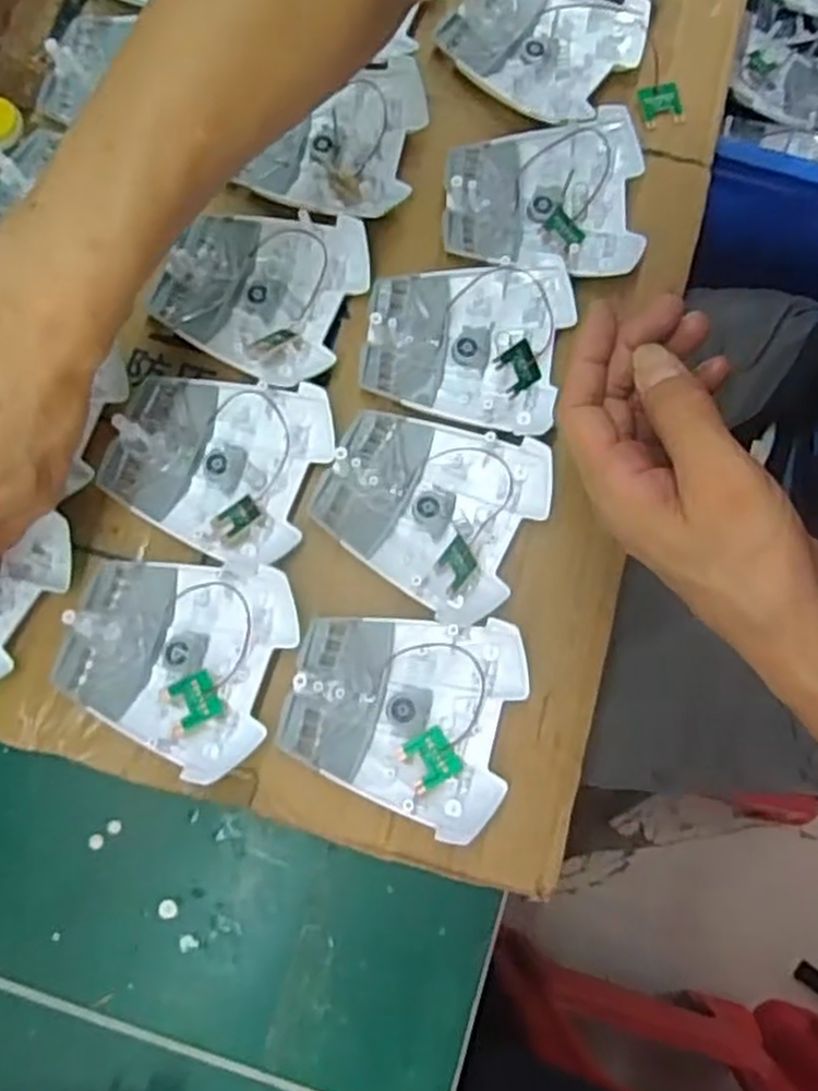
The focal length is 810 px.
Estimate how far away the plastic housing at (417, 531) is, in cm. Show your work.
Opposite edges: (315, 491), (510, 592)
Real size ≈ 11.3 cm
Apparent size = sqrt((510 - 315)^2 + (592 - 491)^2) = 220 px
Depth = focal length * real size / apparent size = 810 * 11.3 / 220 = 41.6 cm
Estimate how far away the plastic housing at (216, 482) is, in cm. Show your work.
Opposite edges: (102, 458), (334, 458)
Real size ≈ 12.0 cm
Apparent size = 334 - 102 = 232 px
Depth = focal length * real size / apparent size = 810 * 12.0 / 232 = 41.9 cm
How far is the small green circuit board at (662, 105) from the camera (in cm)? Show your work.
Opposite edges: (638, 107), (681, 97)
Real size ≈ 2.6 cm
Apparent size = sqrt((681 - 638)^2 + (107 - 97)^2) = 44 px
Depth = focal length * real size / apparent size = 810 * 2.6 / 44 = 47.9 cm
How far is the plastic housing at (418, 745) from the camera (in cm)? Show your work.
Opposite edges: (285, 700), (525, 699)
Real size ≈ 11.6 cm
Apparent size = sqrt((525 - 285)^2 + (700 - 699)^2) = 240 px
Depth = focal length * real size / apparent size = 810 * 11.6 / 240 = 39.1 cm
